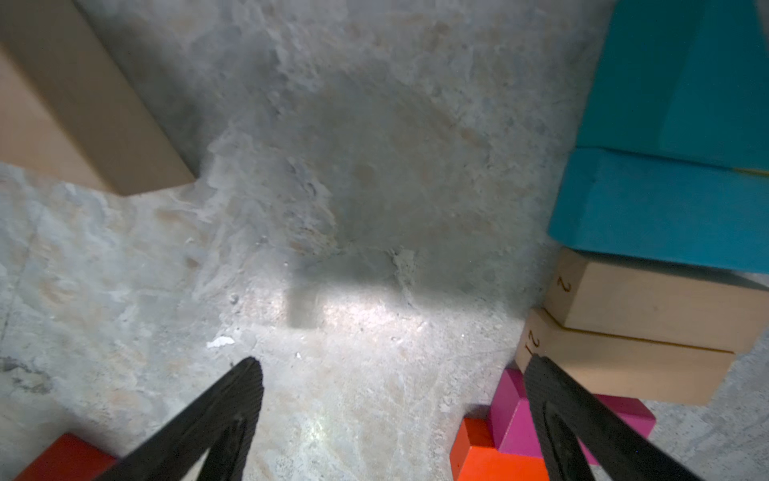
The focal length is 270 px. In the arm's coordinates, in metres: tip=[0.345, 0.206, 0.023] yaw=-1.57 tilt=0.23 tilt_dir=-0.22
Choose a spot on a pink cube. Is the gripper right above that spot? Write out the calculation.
Pink cube: pixel (511, 423)
Going straight down, the gripper lands at: (390, 351)
Error right in the image ≈ 0.050 m
Error up in the image ≈ -0.024 m
Image right, in the arm's axes = (cos(yaw), sin(yaw)) = (cos(-1.57), sin(-1.57)) = (0.001, -1.000)
Image up, in the arm's axes = (-sin(yaw), cos(yaw)) = (1.000, 0.001)
Move = error right · image right + error up · image up = 0.050 · (0.001, -1.000) + (-0.024) · (1.000, 0.001) = (-0.024, -0.050) m
New position = tip + move = (0.345, 0.206) + (-0.024, -0.050) = (0.321, 0.156) m
Distance to move = √((-0.024)² + (-0.050)²) = 0.055 m
Lined up (within 0.02 m)? 0.055 ≥ 0.02, so no
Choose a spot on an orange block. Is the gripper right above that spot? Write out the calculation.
Orange block: pixel (479, 463)
Going straight down, the gripper lands at: (390, 351)
Error right in the image ≈ 0.039 m
Error up in the image ≈ -0.047 m
Image right, in the arm's axes = (cos(yaw), sin(yaw)) = (cos(-1.57), sin(-1.57)) = (0.001, -1.000)
Image up, in the arm's axes = (-sin(yaw), cos(yaw)) = (1.000, 0.001)
Move = error right · image right + error up · image up = 0.039 · (0.001, -1.000) + (-0.047) · (1.000, 0.001) = (-0.047, -0.039) m
New position = tip + move = (0.345, 0.206) + (-0.047, -0.039) = (0.298, 0.167) m
Distance to move = √((-0.047)² + (-0.039)²) = 0.061 m
Lined up (within 0.02 m)? 0.061 ≥ 0.02, so no
